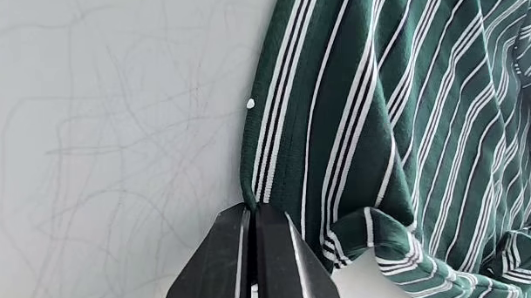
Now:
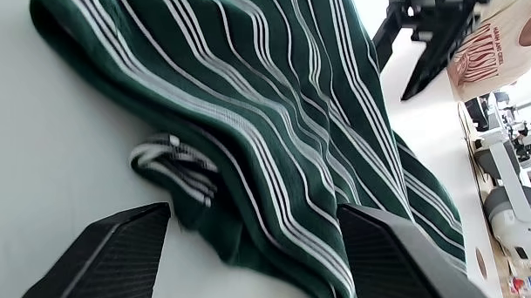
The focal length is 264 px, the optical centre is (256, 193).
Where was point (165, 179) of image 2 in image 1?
moved
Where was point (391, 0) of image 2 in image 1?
out of view
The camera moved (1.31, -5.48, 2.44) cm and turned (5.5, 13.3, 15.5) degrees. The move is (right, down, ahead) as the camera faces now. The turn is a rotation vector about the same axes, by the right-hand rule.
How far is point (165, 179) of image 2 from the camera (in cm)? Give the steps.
Match in image 1: it moved, so can't triangulate
Estimated depth ≈ 10.0 cm
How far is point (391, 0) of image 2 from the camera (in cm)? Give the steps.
Match in image 1: out of view, so can't triangulate
Estimated depth ≈ 23.9 cm
